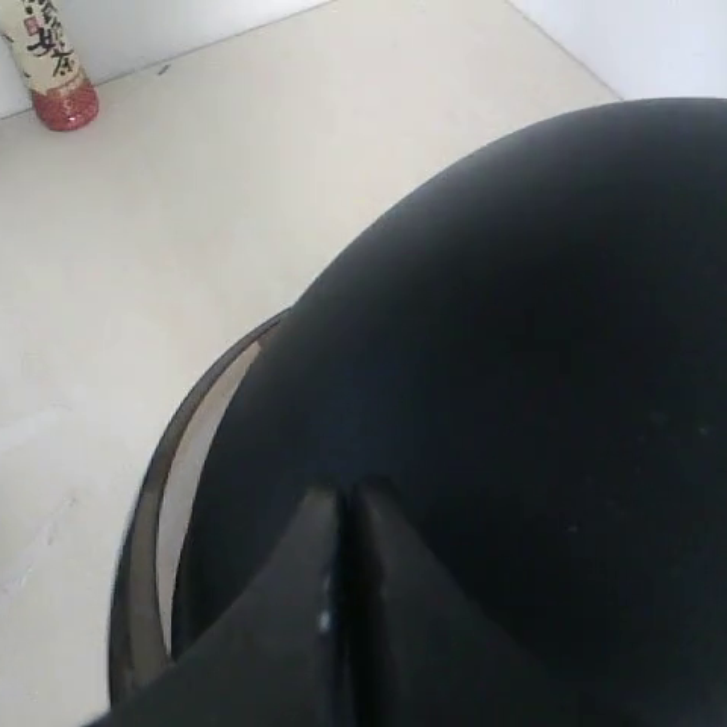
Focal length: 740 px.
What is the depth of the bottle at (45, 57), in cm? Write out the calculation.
Actual size ~ 5.3 cm
Opposite edges: (21, 69), (70, 45)
Size in the image = sqrt((70 - 21)**2 + (69 - 45)**2) = 55 px
Distance from the camera = focal length * actual size / size in the image = 740 * 5.3 / 55 = 71.3 cm
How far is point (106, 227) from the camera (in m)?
0.72
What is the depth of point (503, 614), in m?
0.11
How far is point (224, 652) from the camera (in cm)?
7.1
